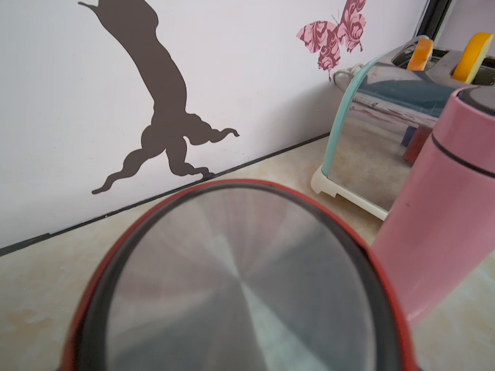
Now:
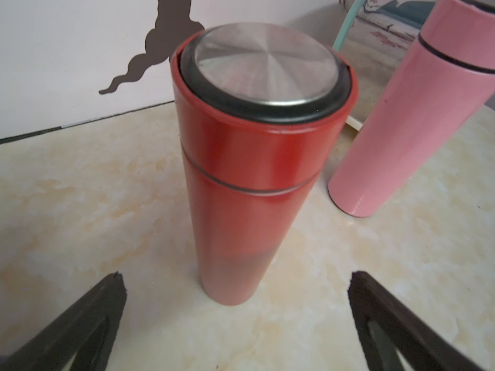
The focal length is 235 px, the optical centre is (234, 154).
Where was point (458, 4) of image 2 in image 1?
[476, 113]
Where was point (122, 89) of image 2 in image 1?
[116, 186]
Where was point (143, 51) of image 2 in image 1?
[139, 147]
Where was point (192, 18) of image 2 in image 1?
[188, 111]
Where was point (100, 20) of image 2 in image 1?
[95, 125]
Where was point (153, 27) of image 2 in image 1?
[149, 123]
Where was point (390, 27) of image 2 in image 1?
[388, 111]
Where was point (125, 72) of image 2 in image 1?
[120, 169]
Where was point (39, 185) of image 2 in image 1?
[9, 319]
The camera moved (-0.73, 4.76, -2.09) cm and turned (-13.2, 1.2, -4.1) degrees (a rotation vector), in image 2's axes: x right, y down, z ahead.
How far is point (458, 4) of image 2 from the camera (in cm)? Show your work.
In image 1: (476, 113)
Lens distortion: small, but non-square pixels can throw off triangulation
Depth by eye ~ 14.7 cm
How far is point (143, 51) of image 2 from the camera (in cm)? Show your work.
In image 1: (139, 147)
Lens distortion: small, but non-square pixels can throw off triangulation
Depth by eye ~ 36.3 cm
